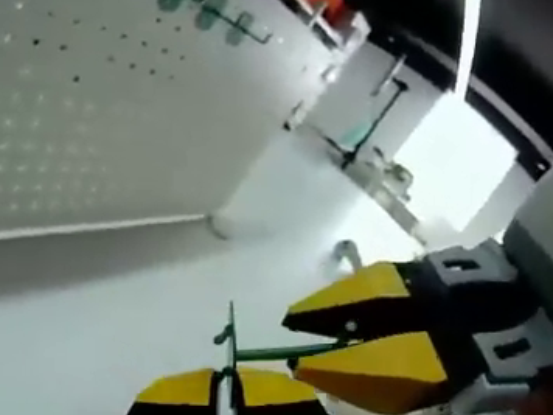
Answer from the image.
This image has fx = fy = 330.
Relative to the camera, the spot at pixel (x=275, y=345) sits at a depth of 45.6 cm.
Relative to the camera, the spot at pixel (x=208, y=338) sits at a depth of 38.7 cm.
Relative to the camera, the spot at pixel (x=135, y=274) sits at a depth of 39.0 cm.
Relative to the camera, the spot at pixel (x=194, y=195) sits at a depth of 52.8 cm.
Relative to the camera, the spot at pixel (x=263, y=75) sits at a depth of 42.6 cm.
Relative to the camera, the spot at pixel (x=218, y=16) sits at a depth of 30.0 cm.
